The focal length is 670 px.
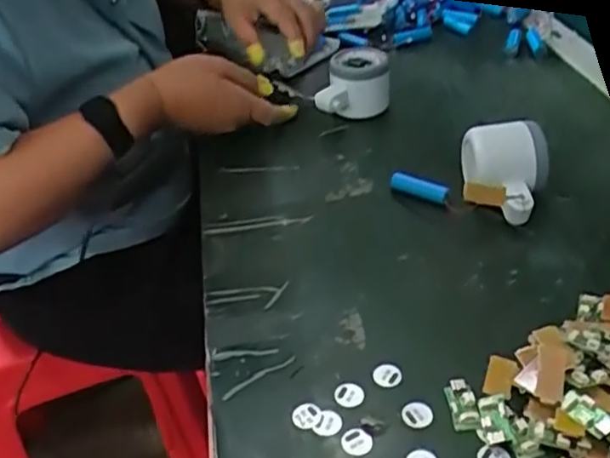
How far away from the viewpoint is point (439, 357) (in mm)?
421

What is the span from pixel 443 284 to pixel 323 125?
30.7 cm

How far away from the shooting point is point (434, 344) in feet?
1.412

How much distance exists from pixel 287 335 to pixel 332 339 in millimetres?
30

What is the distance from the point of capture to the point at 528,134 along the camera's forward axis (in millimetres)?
556

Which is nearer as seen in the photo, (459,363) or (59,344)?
(459,363)

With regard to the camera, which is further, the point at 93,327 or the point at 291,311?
the point at 93,327

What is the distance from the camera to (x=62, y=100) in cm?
77.6

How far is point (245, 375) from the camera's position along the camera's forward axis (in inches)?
16.52

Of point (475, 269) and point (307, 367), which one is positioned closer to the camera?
point (307, 367)

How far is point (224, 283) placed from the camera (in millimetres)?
501

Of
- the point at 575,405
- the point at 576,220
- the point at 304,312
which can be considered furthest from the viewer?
the point at 576,220

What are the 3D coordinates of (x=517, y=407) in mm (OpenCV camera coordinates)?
(124, 104, 387)

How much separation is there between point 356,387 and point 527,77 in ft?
1.872

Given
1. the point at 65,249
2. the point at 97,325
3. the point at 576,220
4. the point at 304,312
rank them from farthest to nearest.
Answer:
the point at 97,325
the point at 65,249
the point at 576,220
the point at 304,312

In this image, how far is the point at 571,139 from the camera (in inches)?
28.10

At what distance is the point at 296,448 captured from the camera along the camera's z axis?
0.374 m

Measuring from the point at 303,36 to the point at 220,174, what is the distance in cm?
29.7

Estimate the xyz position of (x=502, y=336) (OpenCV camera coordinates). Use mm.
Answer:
(130, 71, 438)

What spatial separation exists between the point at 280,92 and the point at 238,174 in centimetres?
17.9

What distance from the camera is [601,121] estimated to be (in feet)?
2.465

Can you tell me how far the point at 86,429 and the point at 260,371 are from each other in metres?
0.978

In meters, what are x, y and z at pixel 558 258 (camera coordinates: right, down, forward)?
(0.194, 0.022, 0.508)
